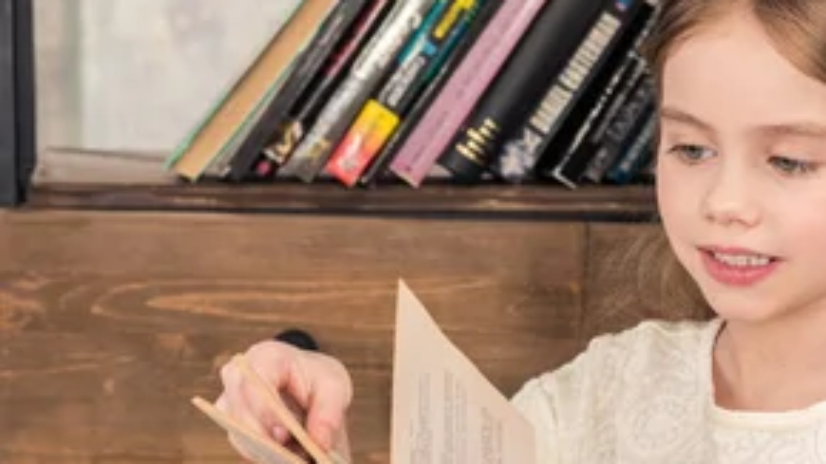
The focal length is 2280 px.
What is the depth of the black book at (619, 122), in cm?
269.9
